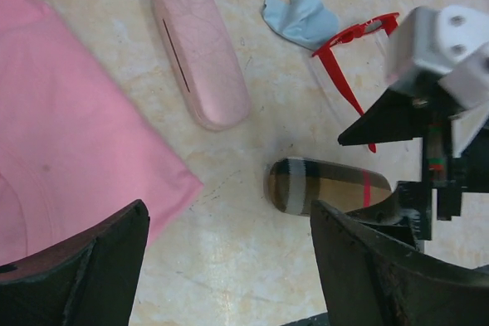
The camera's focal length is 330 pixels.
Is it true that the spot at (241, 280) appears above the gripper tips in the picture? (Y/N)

N.

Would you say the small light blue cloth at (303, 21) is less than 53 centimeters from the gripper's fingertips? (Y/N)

Y

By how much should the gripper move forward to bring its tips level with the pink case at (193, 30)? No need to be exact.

Along where the gripper points, the separation between its tips and the pink case at (193, 30) is 21 centimeters.

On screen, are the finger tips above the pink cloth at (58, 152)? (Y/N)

N.

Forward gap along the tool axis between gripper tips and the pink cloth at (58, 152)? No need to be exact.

To be level with the pink cloth at (58, 152), the gripper must still advance 9 centimeters.

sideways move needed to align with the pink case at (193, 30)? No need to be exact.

The off-center distance of the pink case at (193, 30) from the gripper centerline is 4 centimeters to the left.

